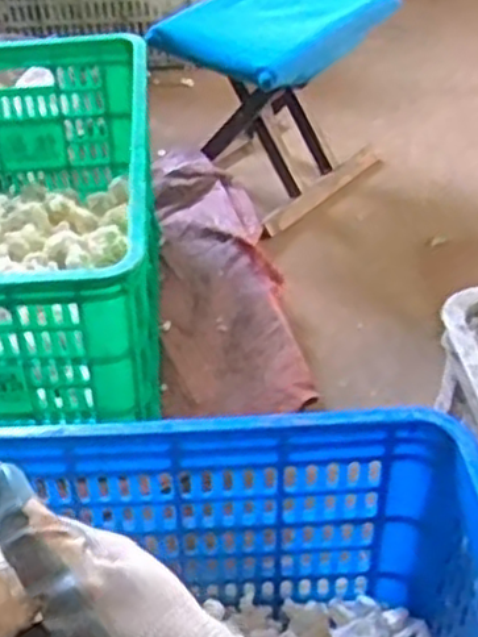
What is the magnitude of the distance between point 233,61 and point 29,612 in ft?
3.145

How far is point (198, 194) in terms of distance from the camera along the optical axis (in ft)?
4.398

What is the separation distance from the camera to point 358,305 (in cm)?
124.6

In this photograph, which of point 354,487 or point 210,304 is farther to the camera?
point 210,304

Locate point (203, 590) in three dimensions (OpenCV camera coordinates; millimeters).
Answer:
(-32, 238, 808)

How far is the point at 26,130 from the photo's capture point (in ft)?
4.195

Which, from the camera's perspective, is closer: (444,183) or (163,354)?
(163,354)

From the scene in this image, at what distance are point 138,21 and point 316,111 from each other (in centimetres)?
47.4

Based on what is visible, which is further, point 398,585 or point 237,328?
point 237,328

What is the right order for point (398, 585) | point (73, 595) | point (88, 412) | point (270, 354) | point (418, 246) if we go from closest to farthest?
point (73, 595) → point (398, 585) → point (88, 412) → point (270, 354) → point (418, 246)

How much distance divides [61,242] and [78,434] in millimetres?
527

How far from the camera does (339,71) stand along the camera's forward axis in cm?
193.3

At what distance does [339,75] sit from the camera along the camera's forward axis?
192.8 centimetres

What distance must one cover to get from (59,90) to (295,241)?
15.92 inches

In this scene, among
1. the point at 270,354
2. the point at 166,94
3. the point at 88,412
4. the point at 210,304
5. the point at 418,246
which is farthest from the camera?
the point at 166,94

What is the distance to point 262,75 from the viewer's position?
3.850 ft

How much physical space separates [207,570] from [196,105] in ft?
3.813

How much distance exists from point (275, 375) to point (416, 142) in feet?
2.174

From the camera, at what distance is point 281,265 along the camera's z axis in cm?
129.5

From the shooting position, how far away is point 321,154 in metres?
1.480

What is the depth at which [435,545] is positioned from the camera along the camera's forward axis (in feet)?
2.406

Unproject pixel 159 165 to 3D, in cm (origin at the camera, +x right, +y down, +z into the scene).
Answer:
(-12.3, -23.9, 140.1)

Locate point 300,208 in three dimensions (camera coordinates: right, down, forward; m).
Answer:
(0.092, -0.166, 1.375)
